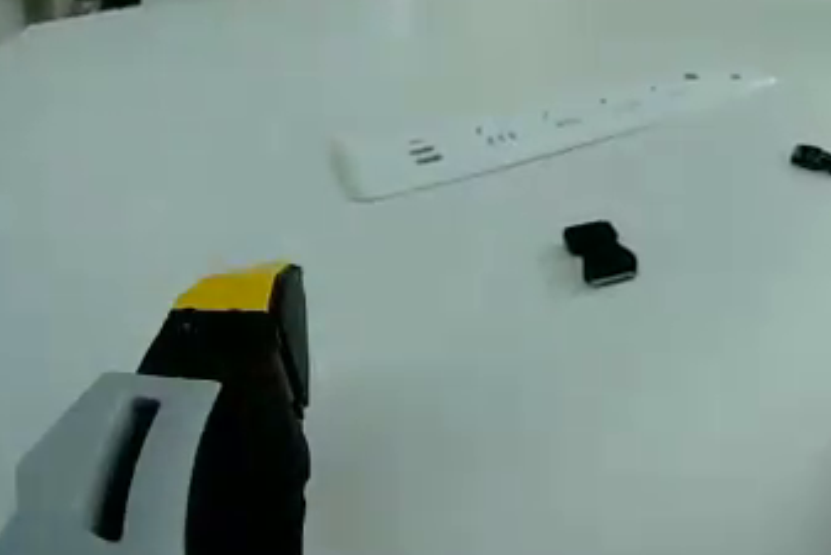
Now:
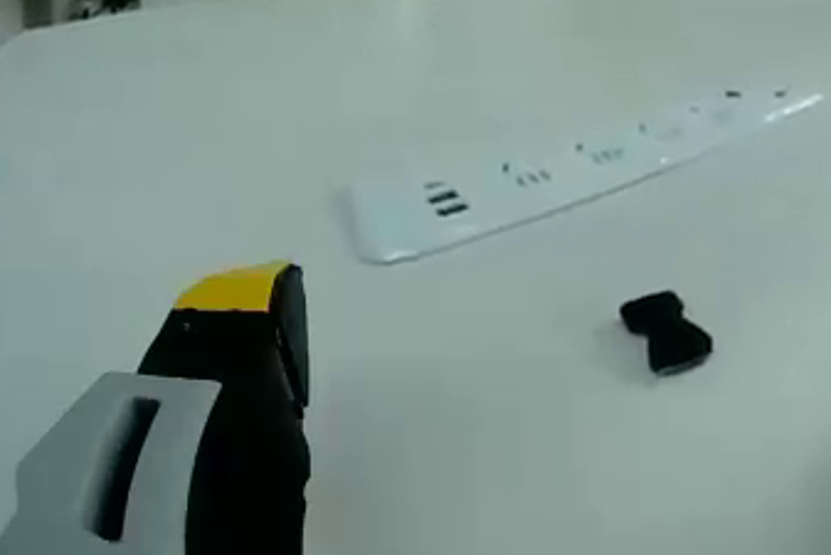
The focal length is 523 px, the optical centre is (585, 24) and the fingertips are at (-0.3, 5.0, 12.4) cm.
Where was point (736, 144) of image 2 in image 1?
[687, 115]
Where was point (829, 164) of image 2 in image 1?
[772, 134]
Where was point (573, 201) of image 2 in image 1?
[533, 156]
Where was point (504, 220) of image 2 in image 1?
[472, 170]
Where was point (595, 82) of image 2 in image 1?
[567, 65]
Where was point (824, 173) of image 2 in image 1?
[765, 141]
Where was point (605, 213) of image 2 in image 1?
[560, 167]
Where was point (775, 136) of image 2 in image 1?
[726, 111]
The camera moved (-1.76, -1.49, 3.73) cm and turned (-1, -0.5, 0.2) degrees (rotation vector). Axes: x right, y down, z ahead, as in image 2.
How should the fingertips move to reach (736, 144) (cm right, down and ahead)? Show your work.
Same point in image 1: (687, 115)
Lens distortion: too large to triangulate
Depth ~ 27.2 cm
Right of the camera ~ 8.2 cm
Down from the camera ~ 6.6 cm
Offset = (right, down, depth) - fingertips = (8.2, 6.6, 27.2) - (-0.3, 5.0, 12.4) = (8.5, 1.6, 14.8) cm
Between the fingers? no
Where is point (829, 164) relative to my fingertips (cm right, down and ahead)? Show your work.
Same point in image 1: (772, 134)
Lens distortion: too large to triangulate
Depth ~ 24.8 cm
Right of the camera ~ 12.9 cm
Down from the camera ~ 7.4 cm
Offset = (right, down, depth) - fingertips = (12.9, 7.4, 24.8) - (-0.3, 5.0, 12.4) = (13.2, 2.4, 12.4) cm
Between the fingers? no
